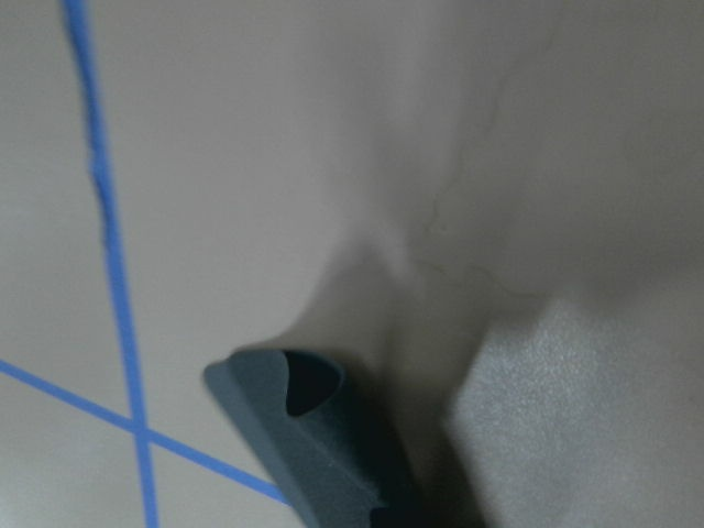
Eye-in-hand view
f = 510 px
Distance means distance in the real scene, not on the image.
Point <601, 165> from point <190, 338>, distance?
0.161 m

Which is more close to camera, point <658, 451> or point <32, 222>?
Point <658, 451>

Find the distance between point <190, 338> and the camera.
0.207 m

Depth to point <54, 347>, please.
0.247 m

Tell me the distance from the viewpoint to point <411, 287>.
0.156 m

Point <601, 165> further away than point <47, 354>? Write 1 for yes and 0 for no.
0

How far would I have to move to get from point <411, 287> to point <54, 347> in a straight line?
0.190 m

